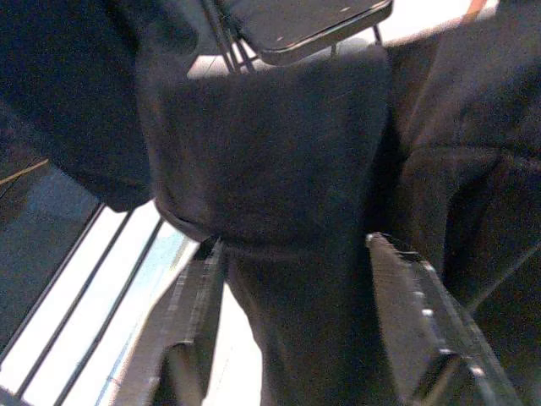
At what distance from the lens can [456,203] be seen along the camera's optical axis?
95mm

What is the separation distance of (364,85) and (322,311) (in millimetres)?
69

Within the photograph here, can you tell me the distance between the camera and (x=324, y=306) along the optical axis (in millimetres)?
108

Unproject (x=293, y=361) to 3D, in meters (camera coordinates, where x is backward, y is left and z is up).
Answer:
(-0.123, -0.008, -0.058)

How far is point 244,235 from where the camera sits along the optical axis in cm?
10.0

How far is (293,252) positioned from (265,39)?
795mm

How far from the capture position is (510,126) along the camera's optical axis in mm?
81

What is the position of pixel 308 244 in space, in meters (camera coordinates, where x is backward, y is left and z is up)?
(-0.099, -0.010, -0.012)

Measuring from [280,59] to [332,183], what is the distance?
737mm

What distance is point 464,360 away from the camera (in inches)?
2.38

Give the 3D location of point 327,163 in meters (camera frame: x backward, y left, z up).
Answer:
(-0.091, -0.015, 0.010)

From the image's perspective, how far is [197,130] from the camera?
0.093m

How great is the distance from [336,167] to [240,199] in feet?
0.091

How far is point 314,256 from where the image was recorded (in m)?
0.101

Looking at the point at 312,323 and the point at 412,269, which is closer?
the point at 412,269

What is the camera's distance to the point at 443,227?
0.094m

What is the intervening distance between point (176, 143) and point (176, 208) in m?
0.037

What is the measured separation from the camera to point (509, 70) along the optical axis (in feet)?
0.265

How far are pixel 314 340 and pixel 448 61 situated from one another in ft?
0.303
